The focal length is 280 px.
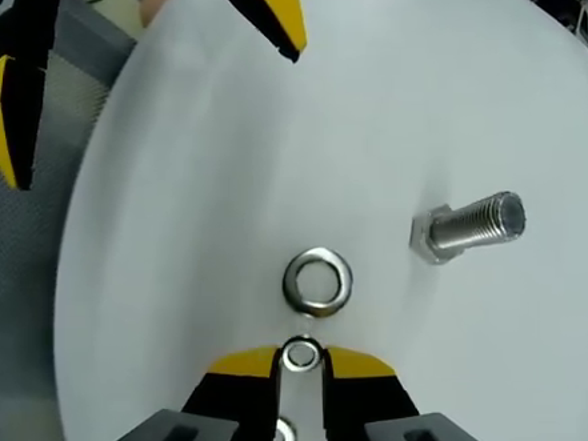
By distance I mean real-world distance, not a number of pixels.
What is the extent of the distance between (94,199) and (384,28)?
243 millimetres

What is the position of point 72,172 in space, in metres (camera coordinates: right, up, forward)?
(-0.159, 0.035, 0.156)

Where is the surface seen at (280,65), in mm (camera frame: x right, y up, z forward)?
(-8, 102, 166)

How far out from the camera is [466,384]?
0.436ft

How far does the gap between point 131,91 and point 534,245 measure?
0.309m

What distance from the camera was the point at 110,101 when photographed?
16.3 cm

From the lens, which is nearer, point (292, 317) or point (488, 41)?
point (292, 317)

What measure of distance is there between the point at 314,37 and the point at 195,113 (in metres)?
0.099

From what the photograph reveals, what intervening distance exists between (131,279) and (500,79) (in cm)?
31.4

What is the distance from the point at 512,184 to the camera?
0.510ft

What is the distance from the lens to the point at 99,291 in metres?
0.141

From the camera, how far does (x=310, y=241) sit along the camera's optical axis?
5.80 inches

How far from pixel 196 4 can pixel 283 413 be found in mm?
307

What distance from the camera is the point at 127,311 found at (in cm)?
13.9

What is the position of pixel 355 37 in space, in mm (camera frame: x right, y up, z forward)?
(45, 133, 172)

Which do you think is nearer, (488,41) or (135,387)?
(135,387)

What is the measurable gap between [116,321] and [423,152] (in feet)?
0.697

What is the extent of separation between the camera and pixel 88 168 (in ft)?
0.504

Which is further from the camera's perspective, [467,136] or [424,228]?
[467,136]

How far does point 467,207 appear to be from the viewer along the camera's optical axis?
0.108m

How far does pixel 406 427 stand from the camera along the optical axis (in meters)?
0.052
